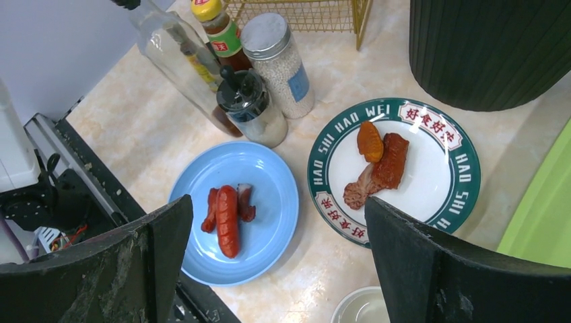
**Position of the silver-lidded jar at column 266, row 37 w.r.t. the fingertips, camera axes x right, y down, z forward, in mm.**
(-17, -160, 171)

